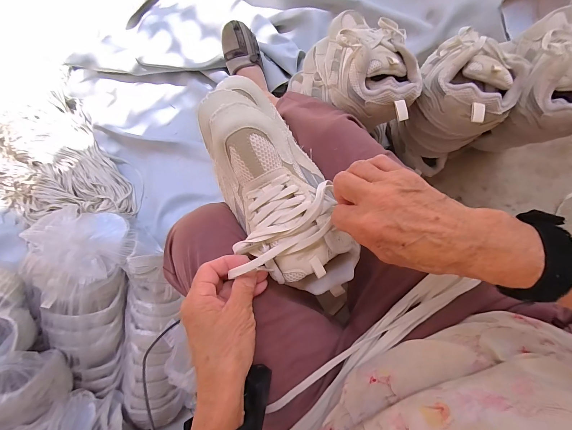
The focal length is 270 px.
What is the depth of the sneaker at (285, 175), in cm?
31.2
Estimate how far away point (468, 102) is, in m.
0.438
